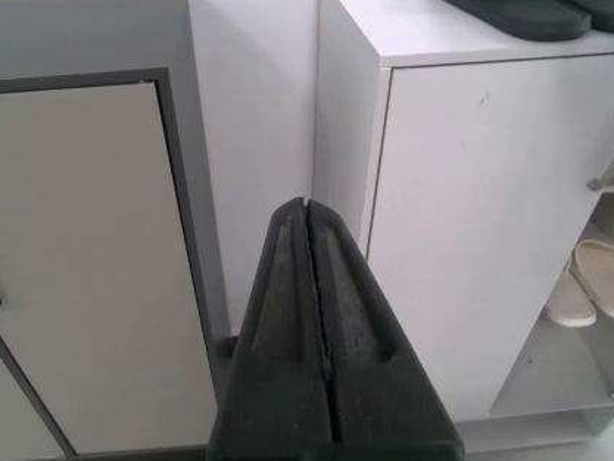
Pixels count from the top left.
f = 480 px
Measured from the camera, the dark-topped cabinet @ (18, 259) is 44.2 cm away.
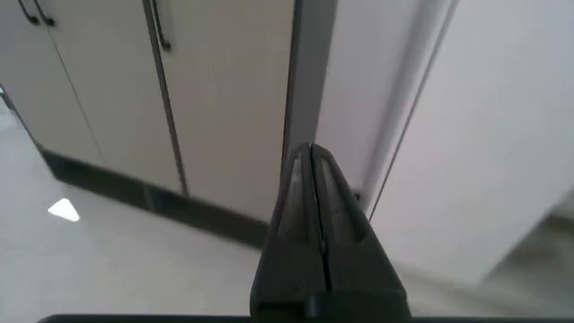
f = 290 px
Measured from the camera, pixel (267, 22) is 38.4 cm away.
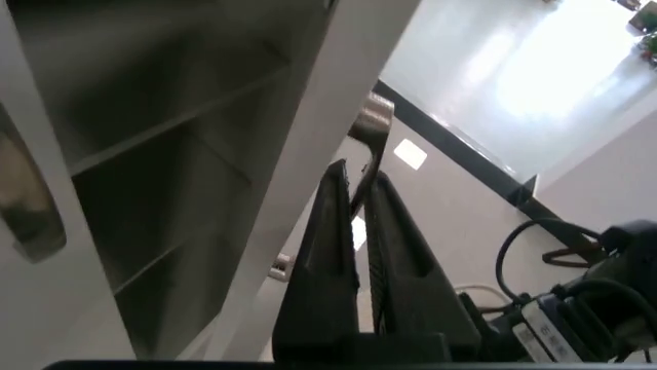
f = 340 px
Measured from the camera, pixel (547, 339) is 21.8 cm away.
